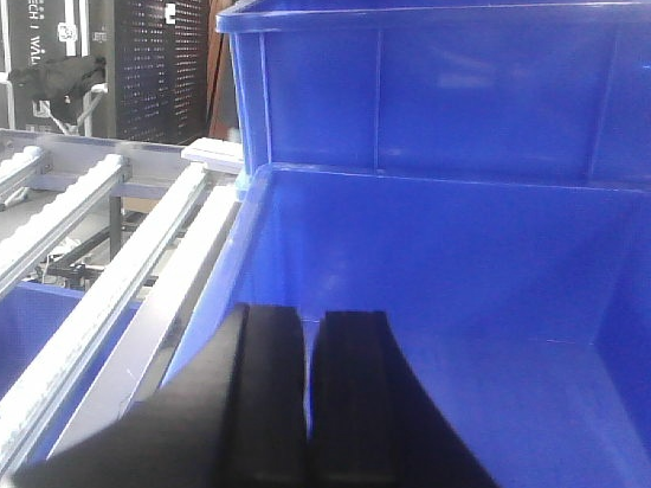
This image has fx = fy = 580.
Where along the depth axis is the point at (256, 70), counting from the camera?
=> 49.9cm.
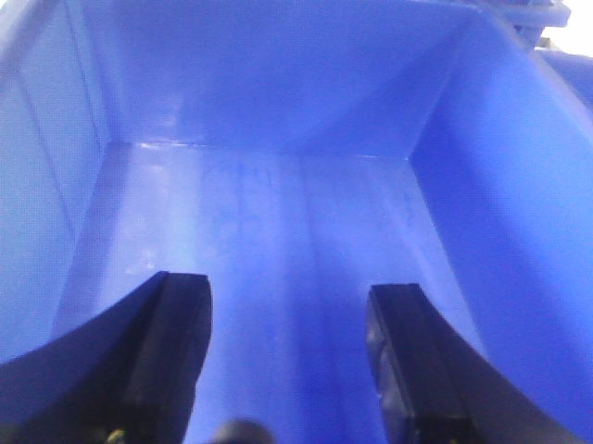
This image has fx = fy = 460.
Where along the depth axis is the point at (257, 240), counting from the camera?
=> 38.7cm.
